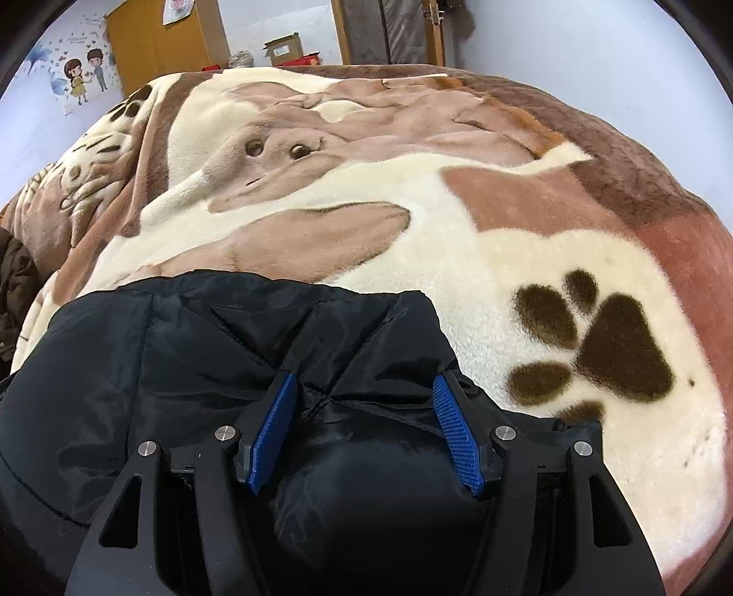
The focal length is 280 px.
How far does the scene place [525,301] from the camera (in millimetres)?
146

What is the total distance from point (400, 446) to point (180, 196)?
420 millimetres

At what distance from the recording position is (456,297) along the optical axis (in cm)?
15.8

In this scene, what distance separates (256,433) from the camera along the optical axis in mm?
74

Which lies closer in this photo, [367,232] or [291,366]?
[291,366]

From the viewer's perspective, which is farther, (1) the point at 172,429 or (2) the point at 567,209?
(2) the point at 567,209

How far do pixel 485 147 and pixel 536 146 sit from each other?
0.067 meters

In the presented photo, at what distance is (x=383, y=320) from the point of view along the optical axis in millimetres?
130

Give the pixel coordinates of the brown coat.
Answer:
[14,284]

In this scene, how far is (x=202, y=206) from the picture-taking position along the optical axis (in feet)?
1.093

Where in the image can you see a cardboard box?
(284, 46)

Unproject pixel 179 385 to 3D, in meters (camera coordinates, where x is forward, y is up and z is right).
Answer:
(0.109, -0.037, -0.088)

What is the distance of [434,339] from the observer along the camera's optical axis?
0.124 metres

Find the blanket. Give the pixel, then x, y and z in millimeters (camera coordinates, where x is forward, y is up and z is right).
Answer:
(504, 229), at (185, 58, 103)

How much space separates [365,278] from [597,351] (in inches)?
5.95

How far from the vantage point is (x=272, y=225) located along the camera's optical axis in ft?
0.787

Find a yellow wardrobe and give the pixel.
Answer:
[160,41]

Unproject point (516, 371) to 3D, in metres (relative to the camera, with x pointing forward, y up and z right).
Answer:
(0.129, -0.033, 0.079)

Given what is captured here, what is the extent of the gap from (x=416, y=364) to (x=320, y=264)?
11.0 cm

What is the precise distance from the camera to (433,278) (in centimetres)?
16.9

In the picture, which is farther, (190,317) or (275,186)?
(275,186)
